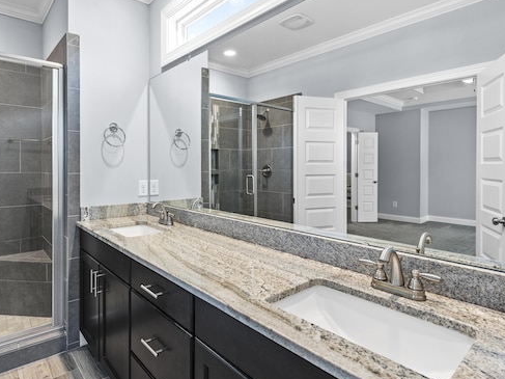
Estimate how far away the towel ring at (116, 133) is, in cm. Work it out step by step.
Opposite edges: (114, 122), (114, 147)
Actual size: about 19.2 cm
Size in the image = 147 - 122 = 25 px
Focal length: about 310 px
Distance = focal length * actual size / size in the image = 310 * 19.2 / 25 = 238.1 cm
